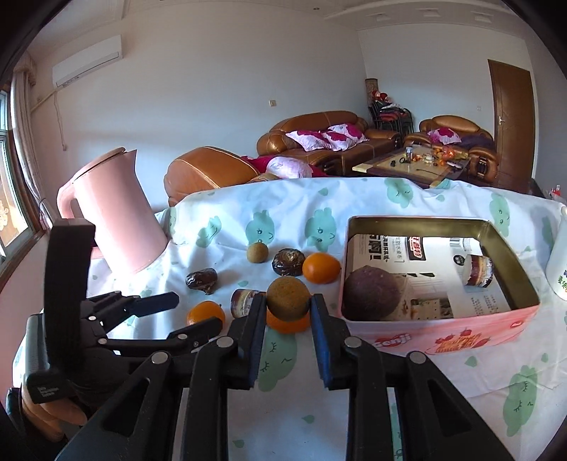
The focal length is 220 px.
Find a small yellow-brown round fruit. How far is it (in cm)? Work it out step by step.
Location: (288, 296)
Edge pixels: (288, 276), (288, 321)
Span in pixels = 321 - 276 = 45 px
Real span ≈ 2.6 cm
Depth = focal length × real span / span in pixels = 220 × 2.6 / 45 = 12.7 cm
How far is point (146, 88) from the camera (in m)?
1.454
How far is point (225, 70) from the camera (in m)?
1.881
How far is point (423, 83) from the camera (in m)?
2.559
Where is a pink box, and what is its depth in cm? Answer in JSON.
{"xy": [445, 335], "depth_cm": 12.0}
